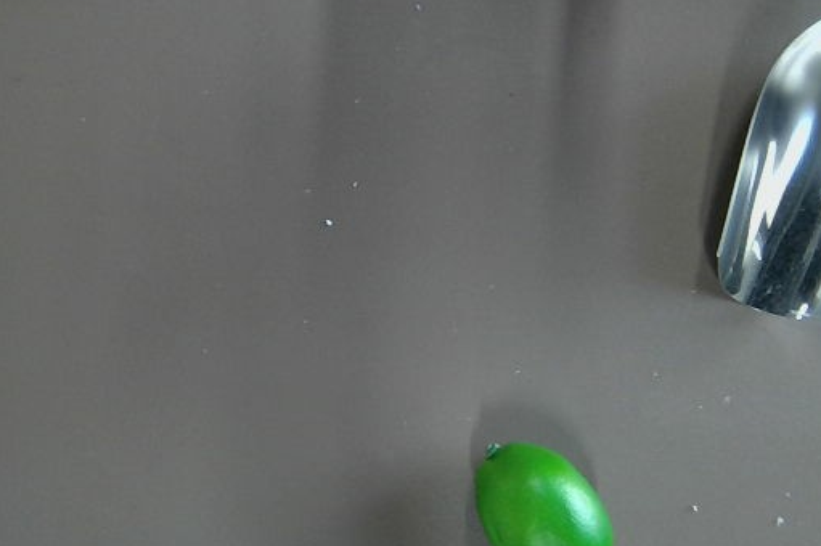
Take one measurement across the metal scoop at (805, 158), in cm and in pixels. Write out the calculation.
Real size: about 13.3 cm
Edges: (805, 31), (805, 317)
Size in pixels = 317 - 31 = 286 px
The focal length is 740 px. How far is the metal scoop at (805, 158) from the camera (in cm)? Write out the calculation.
Depth = focal length * real size / size in pixels = 740 * 13.3 / 286 = 34.4 cm
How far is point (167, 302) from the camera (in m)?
0.378
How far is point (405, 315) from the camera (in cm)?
37.1
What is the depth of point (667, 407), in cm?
36.3
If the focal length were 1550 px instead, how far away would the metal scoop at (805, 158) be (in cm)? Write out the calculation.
Depth = focal length * real size / size in pixels = 1550 * 13.3 / 286 = 72.1 cm
